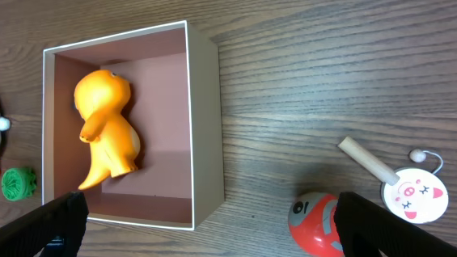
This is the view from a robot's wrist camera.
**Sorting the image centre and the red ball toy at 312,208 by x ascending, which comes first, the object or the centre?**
the centre

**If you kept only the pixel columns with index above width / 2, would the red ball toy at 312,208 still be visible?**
yes

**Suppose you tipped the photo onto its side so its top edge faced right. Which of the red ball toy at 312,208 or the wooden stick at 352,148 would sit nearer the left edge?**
the red ball toy

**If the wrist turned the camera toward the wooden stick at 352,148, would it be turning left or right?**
right

